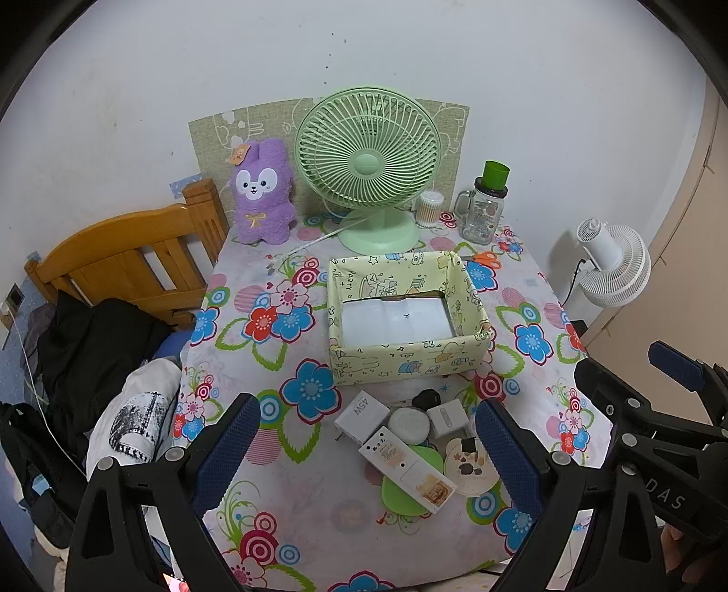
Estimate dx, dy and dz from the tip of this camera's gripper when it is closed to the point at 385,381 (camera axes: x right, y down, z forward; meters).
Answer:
(0.026, 0.054, 0.251)

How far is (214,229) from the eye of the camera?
0.562m

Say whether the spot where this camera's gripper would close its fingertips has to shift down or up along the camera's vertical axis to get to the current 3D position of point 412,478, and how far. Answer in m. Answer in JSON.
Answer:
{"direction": "down", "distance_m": 0.147}

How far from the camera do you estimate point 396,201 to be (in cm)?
43.5

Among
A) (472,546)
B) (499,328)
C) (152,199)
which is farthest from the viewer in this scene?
(152,199)

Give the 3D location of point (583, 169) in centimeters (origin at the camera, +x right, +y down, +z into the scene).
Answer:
(63.3, -43.3, 54.4)

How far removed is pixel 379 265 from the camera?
1.309 ft

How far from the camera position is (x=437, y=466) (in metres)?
0.303

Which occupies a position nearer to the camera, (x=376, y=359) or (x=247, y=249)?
(x=376, y=359)

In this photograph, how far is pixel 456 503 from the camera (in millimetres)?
278

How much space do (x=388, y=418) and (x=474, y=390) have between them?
13.2 cm

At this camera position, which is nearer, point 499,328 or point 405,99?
point 405,99

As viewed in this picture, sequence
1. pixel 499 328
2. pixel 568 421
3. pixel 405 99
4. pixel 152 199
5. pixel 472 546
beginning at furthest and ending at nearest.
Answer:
pixel 152 199 > pixel 499 328 > pixel 568 421 > pixel 405 99 > pixel 472 546

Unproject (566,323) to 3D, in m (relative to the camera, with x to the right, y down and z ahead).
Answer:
(0.394, 0.010, 0.450)

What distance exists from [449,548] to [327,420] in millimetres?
233

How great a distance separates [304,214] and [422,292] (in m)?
0.358

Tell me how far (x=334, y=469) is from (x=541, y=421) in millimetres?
303

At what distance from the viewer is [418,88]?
0.411 metres

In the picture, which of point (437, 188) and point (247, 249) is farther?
point (437, 188)

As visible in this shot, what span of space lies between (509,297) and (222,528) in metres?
0.601

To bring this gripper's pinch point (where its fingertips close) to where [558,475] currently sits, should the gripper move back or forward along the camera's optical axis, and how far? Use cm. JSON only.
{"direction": "back", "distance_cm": 7.4}

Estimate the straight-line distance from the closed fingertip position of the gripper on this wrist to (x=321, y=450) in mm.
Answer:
239

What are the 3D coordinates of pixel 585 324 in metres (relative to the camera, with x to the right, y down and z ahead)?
(1.230, 0.037, 1.217)

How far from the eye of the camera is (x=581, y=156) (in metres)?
0.511

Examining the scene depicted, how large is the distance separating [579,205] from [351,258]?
80.0 cm

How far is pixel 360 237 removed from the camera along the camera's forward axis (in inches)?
21.54

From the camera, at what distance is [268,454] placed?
1.029 feet
